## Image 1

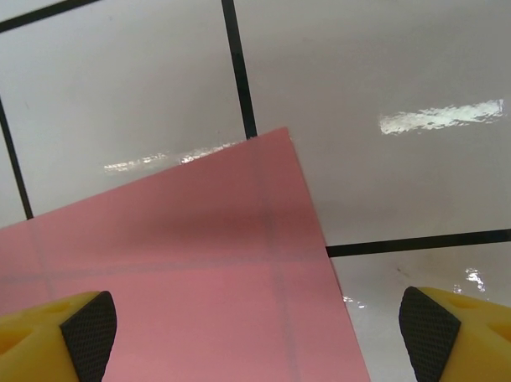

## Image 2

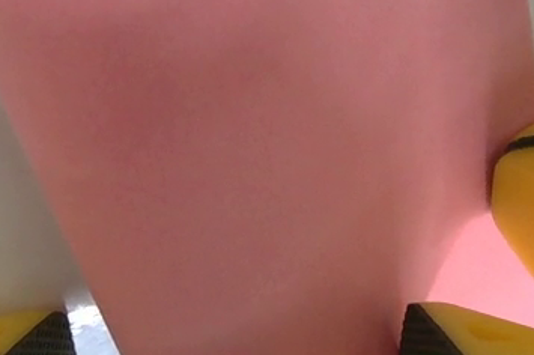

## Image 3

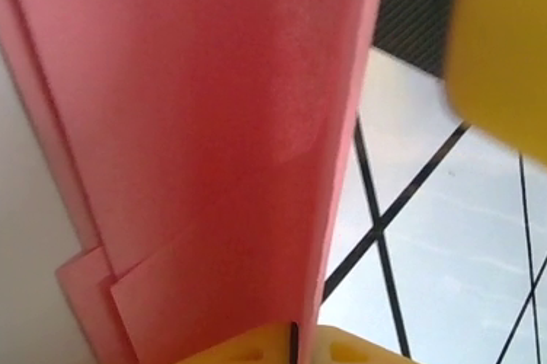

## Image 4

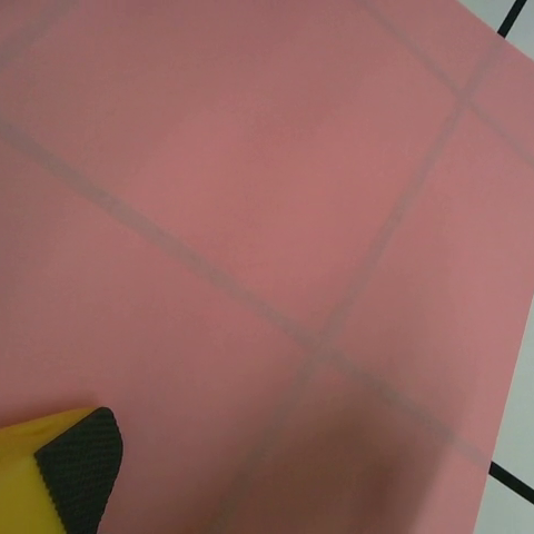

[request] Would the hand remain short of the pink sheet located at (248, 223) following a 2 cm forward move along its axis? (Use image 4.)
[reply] Yes.
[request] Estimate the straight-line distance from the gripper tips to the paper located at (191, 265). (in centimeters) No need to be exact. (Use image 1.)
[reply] About 4 cm.
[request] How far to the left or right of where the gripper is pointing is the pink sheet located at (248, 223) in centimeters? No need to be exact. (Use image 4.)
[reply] Left: 2 cm.
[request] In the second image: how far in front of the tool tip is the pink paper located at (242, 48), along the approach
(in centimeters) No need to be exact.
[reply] About 1 cm.
